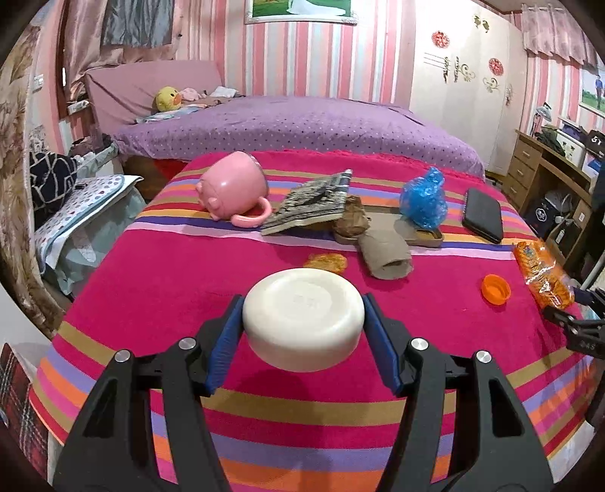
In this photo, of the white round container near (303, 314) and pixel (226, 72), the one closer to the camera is the white round container near (303, 314).
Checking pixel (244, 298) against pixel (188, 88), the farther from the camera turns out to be pixel (188, 88).
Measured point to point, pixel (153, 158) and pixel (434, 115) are 247 cm apart.
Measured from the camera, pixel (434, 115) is 187 cm away.
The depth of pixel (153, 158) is 103 cm.
